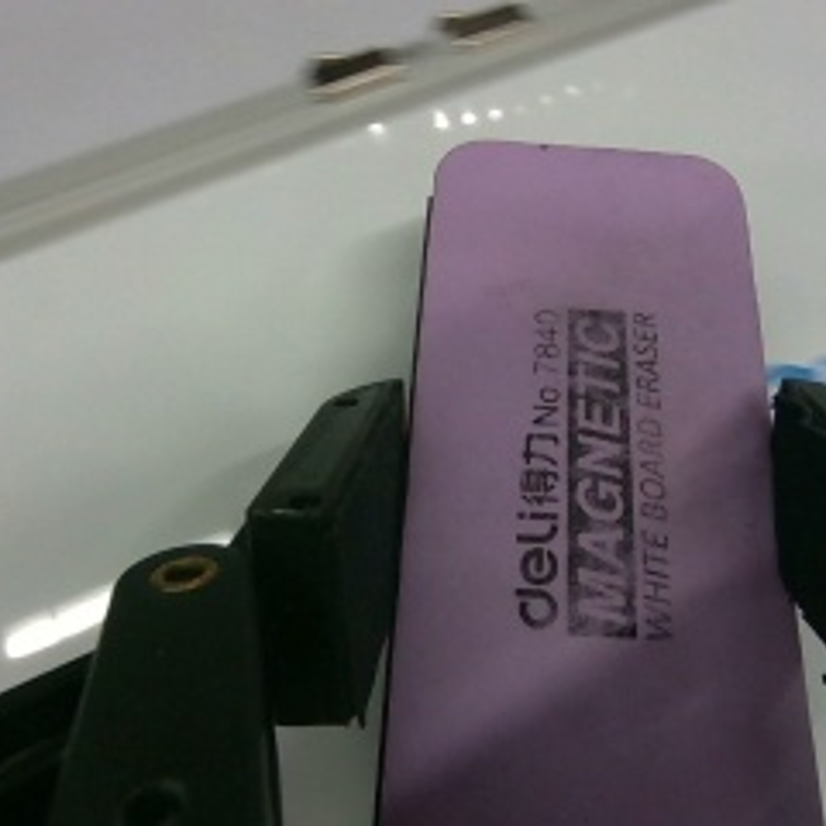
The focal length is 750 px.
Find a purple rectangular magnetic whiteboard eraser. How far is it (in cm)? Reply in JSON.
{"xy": [597, 707], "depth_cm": 7.7}
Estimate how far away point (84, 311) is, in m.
0.138
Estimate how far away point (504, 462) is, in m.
0.089
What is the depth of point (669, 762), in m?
0.076
